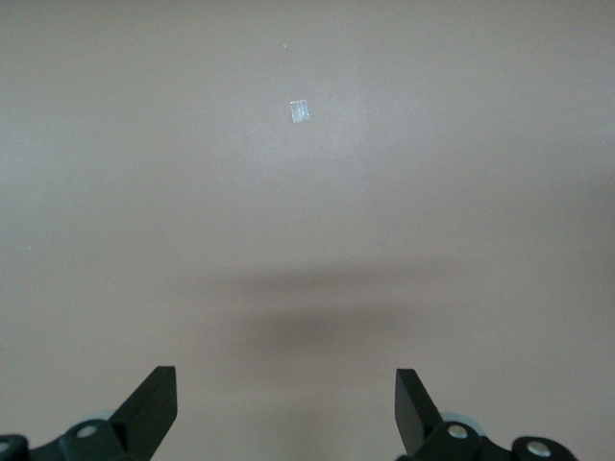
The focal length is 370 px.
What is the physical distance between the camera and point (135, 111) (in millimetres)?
545

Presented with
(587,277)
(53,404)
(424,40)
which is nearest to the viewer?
(424,40)

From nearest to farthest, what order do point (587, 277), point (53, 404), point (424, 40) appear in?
point (424, 40), point (587, 277), point (53, 404)

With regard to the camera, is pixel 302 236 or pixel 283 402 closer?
pixel 302 236

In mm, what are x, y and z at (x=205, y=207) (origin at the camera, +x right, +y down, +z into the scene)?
(-160, -41, 564)

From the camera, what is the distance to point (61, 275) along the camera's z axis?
1.944 ft

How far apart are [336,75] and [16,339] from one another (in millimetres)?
667

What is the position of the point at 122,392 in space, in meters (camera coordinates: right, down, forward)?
(-0.315, 0.264, 0.619)

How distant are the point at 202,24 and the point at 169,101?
11.7 cm

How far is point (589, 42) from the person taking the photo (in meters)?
0.50

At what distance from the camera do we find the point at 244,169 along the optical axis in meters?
0.55

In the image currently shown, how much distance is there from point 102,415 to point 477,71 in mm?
801

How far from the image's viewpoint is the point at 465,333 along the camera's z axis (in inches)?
22.68

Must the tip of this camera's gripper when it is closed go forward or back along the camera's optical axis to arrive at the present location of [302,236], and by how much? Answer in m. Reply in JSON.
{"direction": "forward", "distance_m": 0.400}

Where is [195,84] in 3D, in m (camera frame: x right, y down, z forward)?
(-0.166, -0.218, 0.535)

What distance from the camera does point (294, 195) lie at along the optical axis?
0.55 metres

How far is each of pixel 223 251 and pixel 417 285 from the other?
0.30m

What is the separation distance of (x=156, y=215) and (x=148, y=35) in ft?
0.85

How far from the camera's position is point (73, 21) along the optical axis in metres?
0.53

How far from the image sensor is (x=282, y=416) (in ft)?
2.01

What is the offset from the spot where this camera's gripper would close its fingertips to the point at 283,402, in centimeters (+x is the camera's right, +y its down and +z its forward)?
(-3.3, 21.4, 44.5)

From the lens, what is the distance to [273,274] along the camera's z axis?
57.6 centimetres

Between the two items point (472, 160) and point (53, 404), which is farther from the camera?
point (53, 404)

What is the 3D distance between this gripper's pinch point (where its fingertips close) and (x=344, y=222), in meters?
0.41

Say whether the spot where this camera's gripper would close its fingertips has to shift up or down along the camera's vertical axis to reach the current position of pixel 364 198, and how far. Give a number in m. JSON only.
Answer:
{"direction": "up", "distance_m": 0.116}

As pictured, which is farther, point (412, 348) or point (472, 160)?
point (412, 348)

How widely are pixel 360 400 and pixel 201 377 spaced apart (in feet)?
0.86
